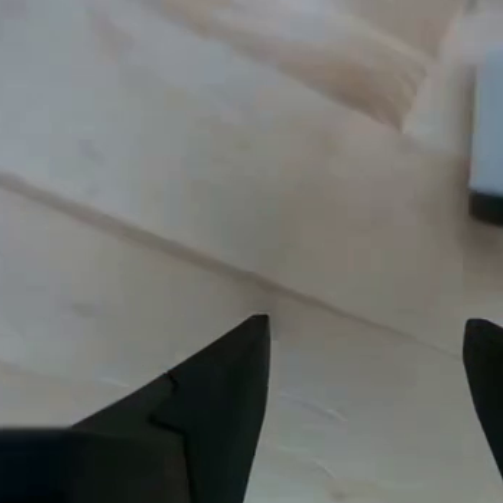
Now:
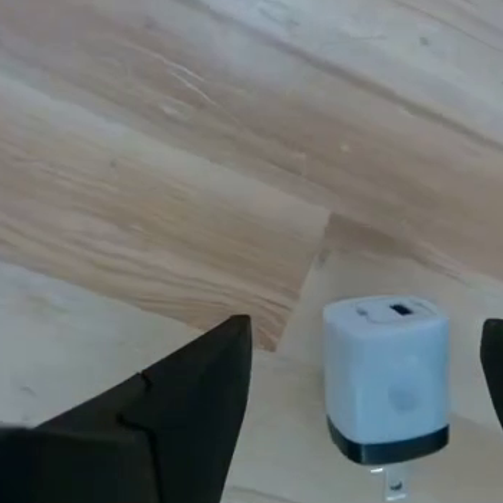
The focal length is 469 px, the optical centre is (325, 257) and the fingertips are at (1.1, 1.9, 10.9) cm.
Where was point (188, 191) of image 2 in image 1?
out of view
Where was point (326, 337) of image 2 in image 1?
[480, 94]
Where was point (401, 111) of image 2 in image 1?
out of view
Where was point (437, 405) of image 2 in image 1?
out of view
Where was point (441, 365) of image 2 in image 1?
out of view
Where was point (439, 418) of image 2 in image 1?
out of view
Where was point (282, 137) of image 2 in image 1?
out of view
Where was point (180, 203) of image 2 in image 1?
out of view
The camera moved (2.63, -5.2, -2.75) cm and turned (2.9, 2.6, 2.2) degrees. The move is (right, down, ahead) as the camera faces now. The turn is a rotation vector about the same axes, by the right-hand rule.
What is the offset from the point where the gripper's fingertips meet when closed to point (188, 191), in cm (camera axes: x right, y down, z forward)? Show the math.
Match in image 1: out of view, so can't triangulate
Depth ~ 12.4 cm
Right of the camera = (x - centre x) * depth / focal length = (188 - 325) * 12.4 / 469 = -3.6 cm
Down from the camera = (y - centre y) * depth / focal length = (191 - 257) * 12.4 / 469 = -1.7 cm
From the fingertips = (right, down, depth) - fingertips = (-3.6, -1.7, 12.4) - (1.1, 1.9, 10.9) = (-4.7, -3.6, 1.5) cm
Between the fingers? no
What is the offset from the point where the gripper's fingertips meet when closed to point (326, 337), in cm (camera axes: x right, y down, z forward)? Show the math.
Match in image 1: (480, 94)
Lens distortion: small
Without the rotation = (480, 94) rotated by (-2.9, -2.6, -2.2) degrees = (449, 117)
Parallax in y = 117 - 337 = -220 px
Pixels from centre = 117 - 257 = -140 px
Depth = (focal length * move down - pixels from centre * move ahead) / parallax = (469 * (-5.2) - (-140) * (-2.75)) / (-220) = (-2438.8 - 385) / (-220) = -2823.8 / (-220) = 12.8 cm
Right of the camera = (x - centre x) * depth / focal length = (326 - 325) * 12.8 / 469 = 0.0 cm
Down from the camera = (y - centre y) * depth / focal length = (337 - 257) * 12.8 / 469 = 2.2 cm
From the fingertips = (right, down, depth) - fingertips = (0.0, 2.2, 12.8) - (1.1, 1.9, 10.9) = (-1.1, 0.3, 1.9) cm
Between the fingers? no
